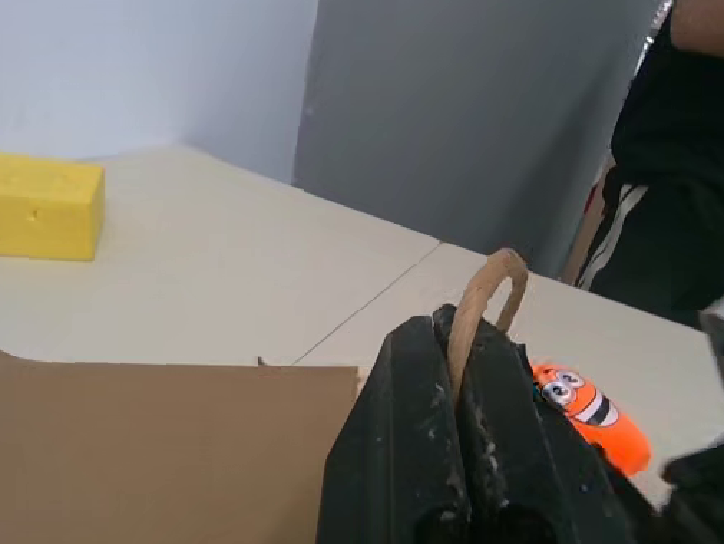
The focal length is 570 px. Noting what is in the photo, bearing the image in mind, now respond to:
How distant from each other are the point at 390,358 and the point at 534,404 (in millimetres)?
19

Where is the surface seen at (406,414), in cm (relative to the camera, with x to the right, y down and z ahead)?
(0.5, 1.6, 6.4)

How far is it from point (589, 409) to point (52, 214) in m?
0.414

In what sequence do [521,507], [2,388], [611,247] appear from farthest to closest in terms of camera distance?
[611,247] → [2,388] → [521,507]

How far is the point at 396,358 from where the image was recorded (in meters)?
0.073

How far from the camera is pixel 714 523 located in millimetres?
127

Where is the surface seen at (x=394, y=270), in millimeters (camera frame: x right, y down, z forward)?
(33, -1, 559)

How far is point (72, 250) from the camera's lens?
1.517 ft

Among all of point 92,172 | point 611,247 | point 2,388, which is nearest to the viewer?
point 2,388

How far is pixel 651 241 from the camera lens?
86.7cm

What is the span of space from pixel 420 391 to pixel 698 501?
0.109 metres

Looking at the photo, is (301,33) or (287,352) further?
(301,33)

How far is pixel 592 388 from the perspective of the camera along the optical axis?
0.346 m

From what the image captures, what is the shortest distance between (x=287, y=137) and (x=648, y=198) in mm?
605

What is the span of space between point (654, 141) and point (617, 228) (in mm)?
148

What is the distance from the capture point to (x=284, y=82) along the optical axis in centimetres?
93.5

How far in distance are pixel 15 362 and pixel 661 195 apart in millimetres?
872

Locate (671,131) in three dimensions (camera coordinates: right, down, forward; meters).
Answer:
(0.484, -0.220, 0.853)

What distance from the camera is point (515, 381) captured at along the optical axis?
2.70 inches

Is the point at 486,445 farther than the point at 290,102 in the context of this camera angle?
No

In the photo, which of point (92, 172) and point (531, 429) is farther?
point (92, 172)

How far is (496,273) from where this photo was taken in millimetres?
84

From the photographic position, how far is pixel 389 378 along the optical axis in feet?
0.229
